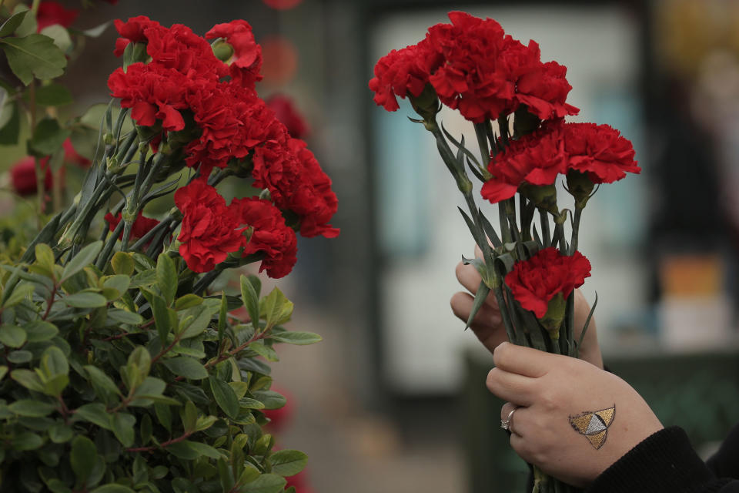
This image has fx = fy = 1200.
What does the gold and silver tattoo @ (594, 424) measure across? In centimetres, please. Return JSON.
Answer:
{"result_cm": 2.8}
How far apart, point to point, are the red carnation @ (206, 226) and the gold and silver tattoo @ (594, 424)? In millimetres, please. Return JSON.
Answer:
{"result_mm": 305}
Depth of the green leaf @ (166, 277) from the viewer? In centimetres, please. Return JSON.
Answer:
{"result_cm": 75.3}
